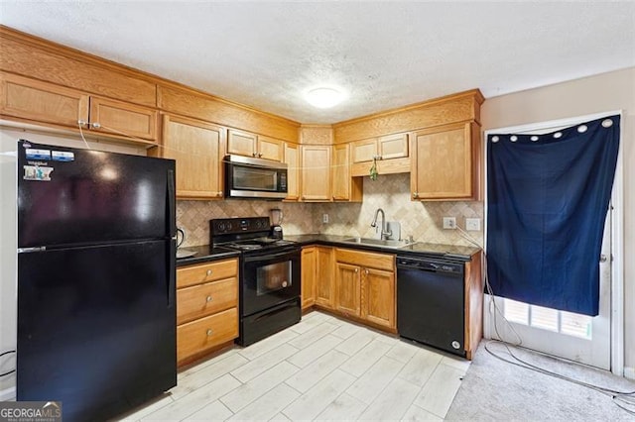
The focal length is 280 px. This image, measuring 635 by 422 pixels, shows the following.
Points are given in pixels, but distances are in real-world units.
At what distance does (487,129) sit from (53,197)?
3.47 meters

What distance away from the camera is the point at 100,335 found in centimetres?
170

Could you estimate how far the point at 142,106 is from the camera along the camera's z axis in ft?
7.63

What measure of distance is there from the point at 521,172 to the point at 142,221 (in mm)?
3162

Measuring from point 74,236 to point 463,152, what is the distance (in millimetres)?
3065

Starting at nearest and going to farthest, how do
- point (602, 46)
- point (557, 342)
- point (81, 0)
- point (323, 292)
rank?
point (81, 0) < point (602, 46) < point (557, 342) < point (323, 292)

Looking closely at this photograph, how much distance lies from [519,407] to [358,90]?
8.98ft

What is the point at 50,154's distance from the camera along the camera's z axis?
1537mm

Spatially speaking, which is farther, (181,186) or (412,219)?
(412,219)

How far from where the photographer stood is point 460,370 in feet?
7.64

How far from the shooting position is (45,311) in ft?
5.02

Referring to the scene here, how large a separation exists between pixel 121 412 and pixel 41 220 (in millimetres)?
1275

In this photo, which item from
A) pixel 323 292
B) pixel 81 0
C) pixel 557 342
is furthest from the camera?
pixel 323 292

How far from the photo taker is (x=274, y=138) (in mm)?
3373

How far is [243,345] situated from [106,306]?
4.33 ft

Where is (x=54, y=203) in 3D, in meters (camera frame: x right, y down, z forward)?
(-1.44, -0.04, 1.55)

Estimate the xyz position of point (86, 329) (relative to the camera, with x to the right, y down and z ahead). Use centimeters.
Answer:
(-134, 69, 165)

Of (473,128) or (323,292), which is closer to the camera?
(473,128)

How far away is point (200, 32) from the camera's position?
178 centimetres

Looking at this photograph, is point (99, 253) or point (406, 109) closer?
point (99, 253)

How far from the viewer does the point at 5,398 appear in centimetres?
189

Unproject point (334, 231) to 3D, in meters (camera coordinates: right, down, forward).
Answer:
(0.25, 0.29, 4.07)

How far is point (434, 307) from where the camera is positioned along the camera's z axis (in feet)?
8.53
